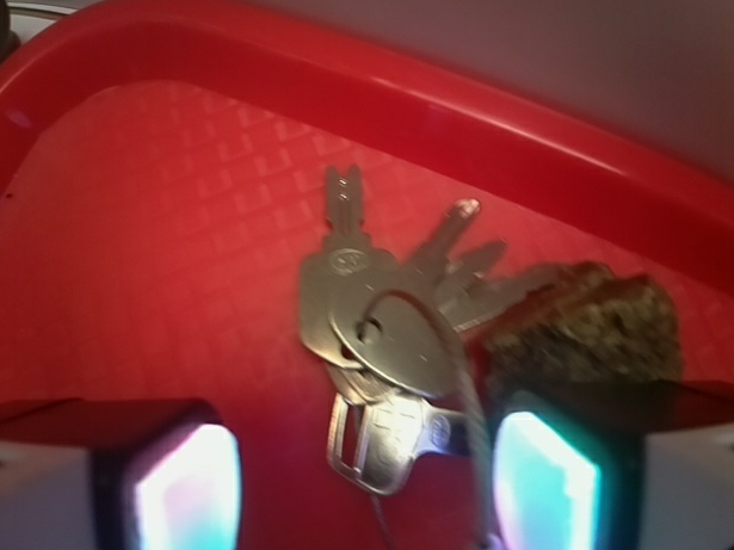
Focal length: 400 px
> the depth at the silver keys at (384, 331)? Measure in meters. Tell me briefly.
Close to 0.084 m.
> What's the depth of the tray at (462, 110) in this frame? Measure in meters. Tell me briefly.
Around 0.092 m.
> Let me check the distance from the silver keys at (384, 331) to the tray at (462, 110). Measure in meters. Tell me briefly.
0.054 m
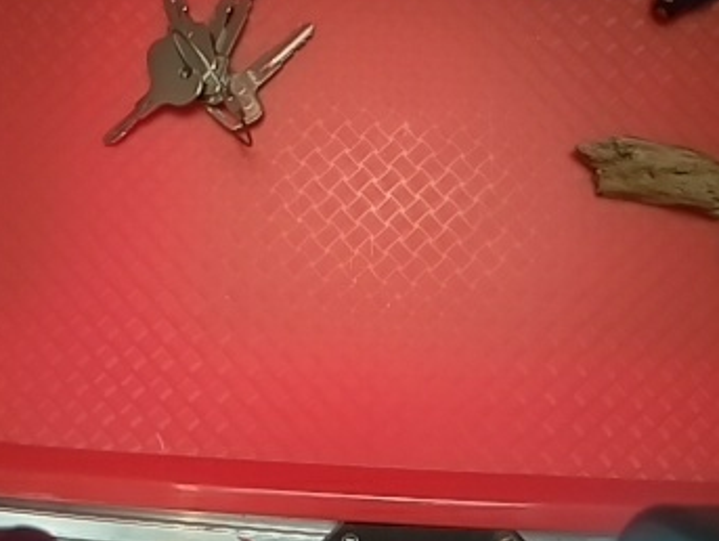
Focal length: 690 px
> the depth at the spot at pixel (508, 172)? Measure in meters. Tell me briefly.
Close to 0.288 m.
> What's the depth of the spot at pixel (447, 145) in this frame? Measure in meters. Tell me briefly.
Around 0.288 m.
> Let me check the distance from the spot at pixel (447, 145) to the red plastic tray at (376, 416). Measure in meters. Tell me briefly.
0.113 m
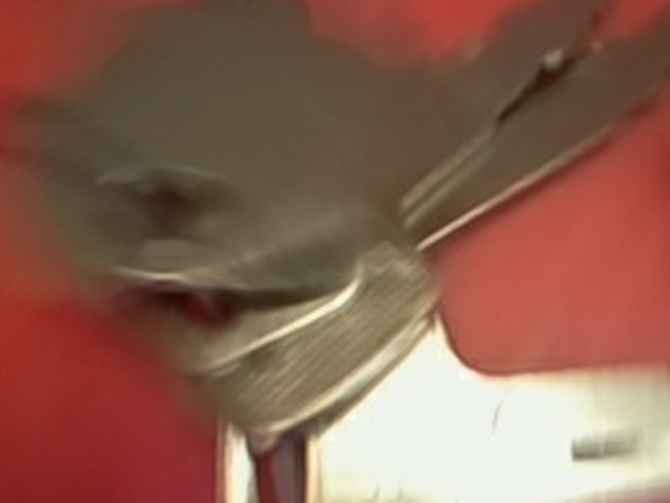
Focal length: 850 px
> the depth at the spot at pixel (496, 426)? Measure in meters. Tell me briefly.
Close to 0.071 m.
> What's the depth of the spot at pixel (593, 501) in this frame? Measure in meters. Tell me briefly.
Around 0.070 m.
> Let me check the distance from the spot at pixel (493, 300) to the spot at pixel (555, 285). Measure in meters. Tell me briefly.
0.006 m
